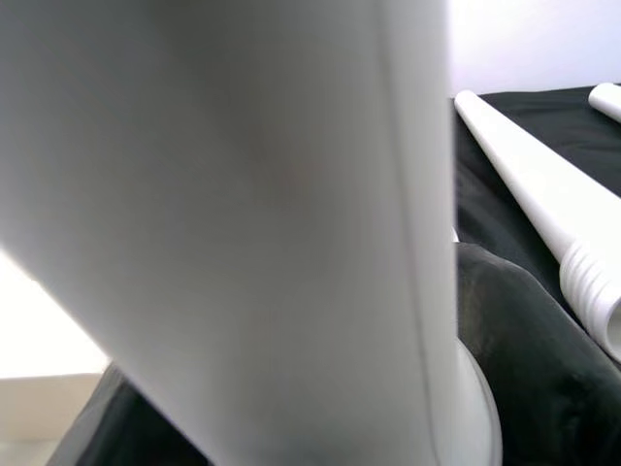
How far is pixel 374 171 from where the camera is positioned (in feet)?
0.165

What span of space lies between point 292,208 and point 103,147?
0.023m

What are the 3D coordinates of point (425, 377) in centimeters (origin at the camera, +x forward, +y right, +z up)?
(6.4, 1.9, -2.4)

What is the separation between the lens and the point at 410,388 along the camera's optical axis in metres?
0.064

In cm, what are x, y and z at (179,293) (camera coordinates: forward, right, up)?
(5.3, -1.8, -0.9)

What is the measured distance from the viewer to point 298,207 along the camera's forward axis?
4.9 centimetres

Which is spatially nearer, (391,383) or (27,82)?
(27,82)

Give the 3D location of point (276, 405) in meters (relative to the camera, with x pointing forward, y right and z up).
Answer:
(0.065, -0.006, -0.029)

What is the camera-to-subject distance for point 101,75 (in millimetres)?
40

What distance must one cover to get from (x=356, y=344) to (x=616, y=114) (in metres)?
0.550

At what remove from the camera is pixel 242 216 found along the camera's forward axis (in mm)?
49

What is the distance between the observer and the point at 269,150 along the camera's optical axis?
0.151 ft

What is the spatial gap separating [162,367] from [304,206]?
1.37 inches

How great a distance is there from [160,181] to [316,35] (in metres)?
0.024

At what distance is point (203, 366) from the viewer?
60 mm

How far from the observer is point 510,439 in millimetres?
62

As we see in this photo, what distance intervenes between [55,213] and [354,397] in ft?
0.166

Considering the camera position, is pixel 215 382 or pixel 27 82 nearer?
pixel 27 82

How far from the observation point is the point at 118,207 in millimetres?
46

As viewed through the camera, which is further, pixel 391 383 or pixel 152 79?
pixel 391 383
